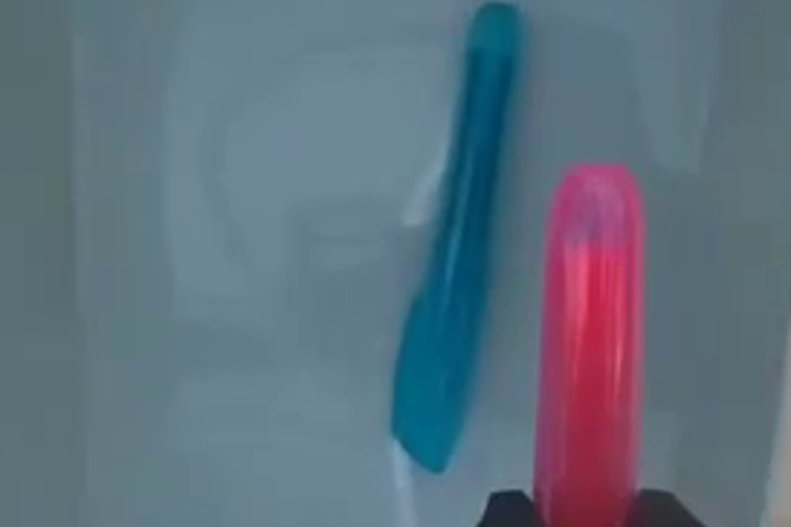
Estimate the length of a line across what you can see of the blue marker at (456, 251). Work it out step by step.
Actual span ≈ 9.1 cm
Edge pixels: (417, 461), (503, 3)
Span in pixels = √((503 - 417)² + (461 - 3)²) = 466 px
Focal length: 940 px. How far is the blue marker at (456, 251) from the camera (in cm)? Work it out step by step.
Depth = focal length × actual span / span in pixels = 940 × 9.1 / 466 = 18.4 cm
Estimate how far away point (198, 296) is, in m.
0.196
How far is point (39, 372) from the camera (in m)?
0.185
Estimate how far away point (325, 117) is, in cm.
18.5
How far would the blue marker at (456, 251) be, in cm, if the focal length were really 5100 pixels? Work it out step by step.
Depth = focal length × actual span / span in pixels = 5100 × 9.1 / 466 = 99.6 cm
